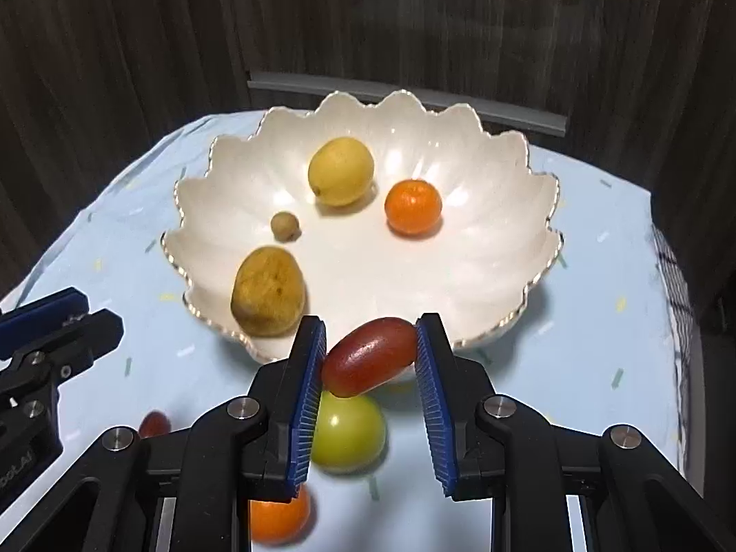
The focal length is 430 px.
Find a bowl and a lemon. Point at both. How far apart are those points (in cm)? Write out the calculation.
Bowl: at (494, 242), depth ≈ 31.6 cm
Lemon: at (341, 168), depth ≈ 33.9 cm
Difference across the image ≈ 13.1 cm
Depth difference = 33.9 - 31.6 = 2.3 cm
Distance = sqrt(difference across the image^2 + depth difference^2) = sqrt(13.1^2 + 2.3^2) = 13.3 cm
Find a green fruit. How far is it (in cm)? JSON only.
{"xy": [349, 439], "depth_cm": 19.1}
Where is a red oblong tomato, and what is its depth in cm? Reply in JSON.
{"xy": [380, 349], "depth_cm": 10.8}
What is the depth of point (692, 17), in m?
0.401
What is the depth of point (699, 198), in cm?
55.5
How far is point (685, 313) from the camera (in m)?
0.269
